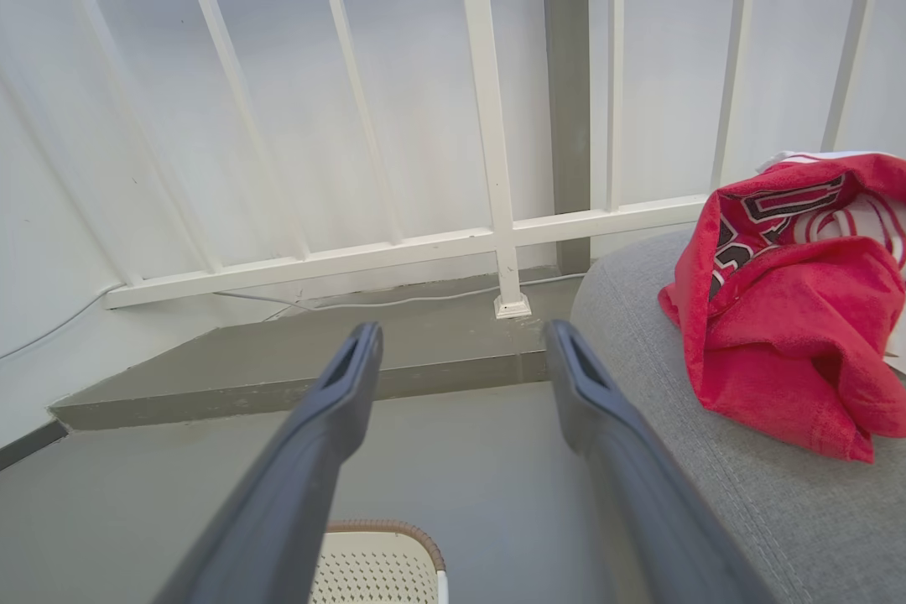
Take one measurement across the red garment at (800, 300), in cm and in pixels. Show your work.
Actual span ≈ 16.3 cm
Opposite edges: (773, 436), (830, 158)
Span in pixels = √((830 - 773)² + (436 - 158)²) = 284 px
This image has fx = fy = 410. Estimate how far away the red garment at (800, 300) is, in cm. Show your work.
Distance = focal length · actual span / span in pixels = 410 · 16.3 / 284 = 23.5 cm
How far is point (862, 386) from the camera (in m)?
0.184
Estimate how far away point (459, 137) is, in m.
0.930
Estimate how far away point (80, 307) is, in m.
0.843
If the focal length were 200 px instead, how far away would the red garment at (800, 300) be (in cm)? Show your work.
Distance = focal length · actual span / span in pixels = 200 · 16.3 / 284 = 11.5 cm
